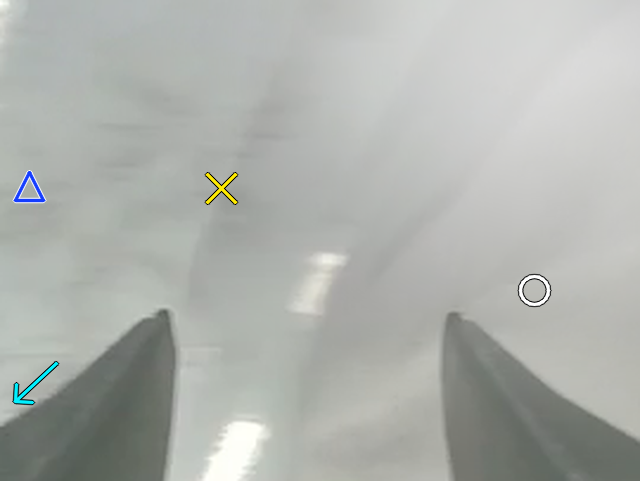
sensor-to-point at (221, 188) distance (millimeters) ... 155
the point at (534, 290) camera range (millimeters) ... 164
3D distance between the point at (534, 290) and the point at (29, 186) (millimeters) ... 89
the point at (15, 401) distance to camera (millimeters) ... 177
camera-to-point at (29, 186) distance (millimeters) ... 155
